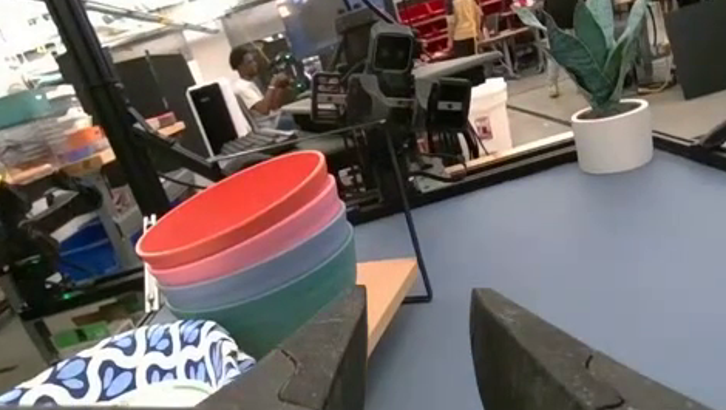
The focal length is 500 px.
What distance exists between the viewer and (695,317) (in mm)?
359

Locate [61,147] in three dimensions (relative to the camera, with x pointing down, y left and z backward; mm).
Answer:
(-246, 1309, -2167)

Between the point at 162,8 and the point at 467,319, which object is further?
the point at 162,8

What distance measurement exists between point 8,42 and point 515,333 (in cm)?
444.5

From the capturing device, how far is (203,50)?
416.3cm

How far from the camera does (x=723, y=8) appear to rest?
138.09 inches

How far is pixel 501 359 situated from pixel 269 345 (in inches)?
11.03

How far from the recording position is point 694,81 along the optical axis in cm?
374.7

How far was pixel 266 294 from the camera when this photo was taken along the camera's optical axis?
32.8cm

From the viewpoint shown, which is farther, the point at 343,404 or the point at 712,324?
the point at 712,324

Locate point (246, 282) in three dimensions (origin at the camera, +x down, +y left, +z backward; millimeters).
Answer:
(50, 76, -322)

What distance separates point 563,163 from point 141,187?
25.90 inches

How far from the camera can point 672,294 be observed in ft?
1.290

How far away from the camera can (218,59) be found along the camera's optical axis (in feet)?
13.768

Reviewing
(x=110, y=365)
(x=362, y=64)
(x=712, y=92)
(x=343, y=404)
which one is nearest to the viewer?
(x=343, y=404)

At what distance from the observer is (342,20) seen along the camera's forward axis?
628 mm

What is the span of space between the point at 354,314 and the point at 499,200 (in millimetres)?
662

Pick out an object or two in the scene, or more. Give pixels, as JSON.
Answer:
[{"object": "person", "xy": [251, 73]}]
